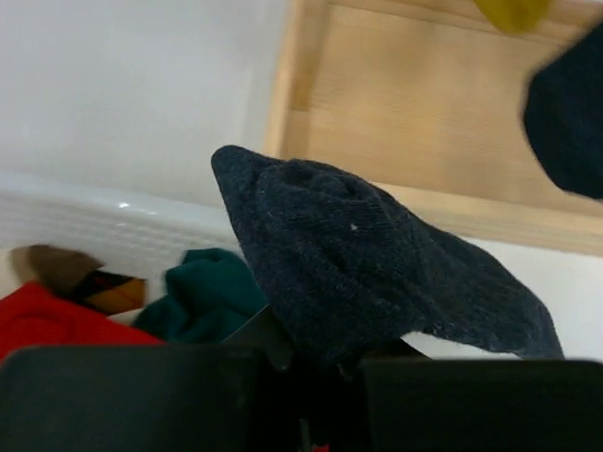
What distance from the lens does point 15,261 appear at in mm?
296

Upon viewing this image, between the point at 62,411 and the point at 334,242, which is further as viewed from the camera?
the point at 334,242

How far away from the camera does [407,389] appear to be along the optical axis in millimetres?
32

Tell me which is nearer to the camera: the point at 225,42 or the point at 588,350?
the point at 588,350

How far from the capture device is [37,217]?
0.275 metres

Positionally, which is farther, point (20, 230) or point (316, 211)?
point (20, 230)

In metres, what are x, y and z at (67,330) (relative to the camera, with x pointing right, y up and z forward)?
(-0.130, -0.058, 0.248)

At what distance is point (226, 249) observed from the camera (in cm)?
27.3

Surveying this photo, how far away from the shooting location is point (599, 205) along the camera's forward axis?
39.1 centimetres

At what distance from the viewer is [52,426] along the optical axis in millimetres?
32

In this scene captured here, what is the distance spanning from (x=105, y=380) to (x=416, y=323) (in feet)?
0.238

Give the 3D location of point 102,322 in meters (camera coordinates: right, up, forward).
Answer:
(-0.113, -0.055, 0.253)

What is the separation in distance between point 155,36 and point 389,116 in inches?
9.16

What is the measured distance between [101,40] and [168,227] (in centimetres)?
24.7

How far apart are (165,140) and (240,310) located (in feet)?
0.563

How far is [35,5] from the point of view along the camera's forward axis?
0.410 metres

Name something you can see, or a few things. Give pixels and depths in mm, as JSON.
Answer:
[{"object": "dark navy sock", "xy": [377, 270], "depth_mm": 97}, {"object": "plastic bin", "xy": [64, 220], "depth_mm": 274}]

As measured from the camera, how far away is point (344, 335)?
8.4 cm
